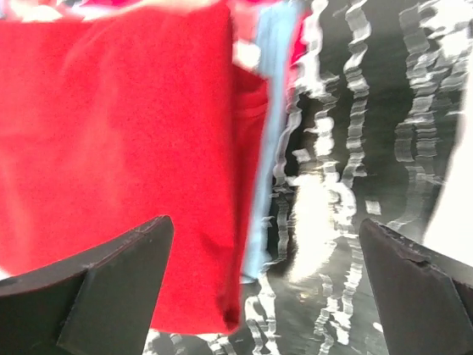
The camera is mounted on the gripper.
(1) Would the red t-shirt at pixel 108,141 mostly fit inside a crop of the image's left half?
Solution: yes
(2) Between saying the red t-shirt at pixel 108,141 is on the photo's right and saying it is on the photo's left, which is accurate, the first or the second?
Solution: the second
